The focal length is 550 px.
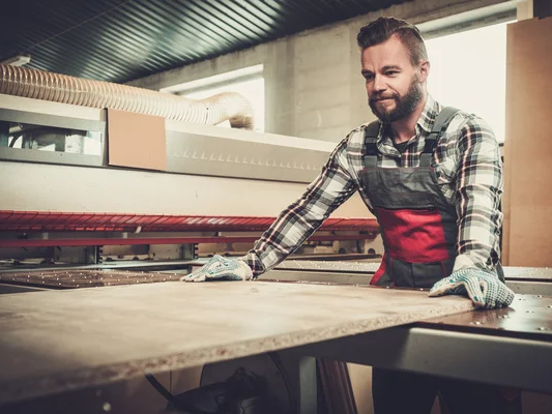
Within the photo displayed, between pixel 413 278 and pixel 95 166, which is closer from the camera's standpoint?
pixel 413 278

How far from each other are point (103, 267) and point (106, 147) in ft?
1.85

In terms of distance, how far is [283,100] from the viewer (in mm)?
5411

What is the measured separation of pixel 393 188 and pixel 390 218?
0.09m

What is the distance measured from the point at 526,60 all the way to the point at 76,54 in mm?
4714

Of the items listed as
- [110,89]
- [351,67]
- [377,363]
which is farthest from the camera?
[351,67]

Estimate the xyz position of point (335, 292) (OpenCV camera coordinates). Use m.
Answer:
(0.14, 0.20, 1.28)

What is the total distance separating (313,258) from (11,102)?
6.23ft

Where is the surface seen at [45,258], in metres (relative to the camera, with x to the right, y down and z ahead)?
(-1.15, 0.25, 2.71)

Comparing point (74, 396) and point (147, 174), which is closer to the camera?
point (74, 396)

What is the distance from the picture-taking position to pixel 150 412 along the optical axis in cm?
180

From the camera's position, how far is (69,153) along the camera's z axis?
2.44 m

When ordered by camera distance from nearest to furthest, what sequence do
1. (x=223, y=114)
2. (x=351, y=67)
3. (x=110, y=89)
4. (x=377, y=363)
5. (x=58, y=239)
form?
(x=377, y=363), (x=58, y=239), (x=110, y=89), (x=223, y=114), (x=351, y=67)

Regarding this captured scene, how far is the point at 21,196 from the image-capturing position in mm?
2335

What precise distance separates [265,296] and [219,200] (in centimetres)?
186

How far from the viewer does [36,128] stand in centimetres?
244

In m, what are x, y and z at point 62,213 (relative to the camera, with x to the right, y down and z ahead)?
(-0.90, 0.03, 2.31)

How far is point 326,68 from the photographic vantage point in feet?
16.9

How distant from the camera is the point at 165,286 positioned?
1439mm

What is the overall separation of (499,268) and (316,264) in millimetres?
1241

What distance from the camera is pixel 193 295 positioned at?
3.96 feet

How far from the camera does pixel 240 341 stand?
2.16ft

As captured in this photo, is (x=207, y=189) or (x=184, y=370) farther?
(x=207, y=189)
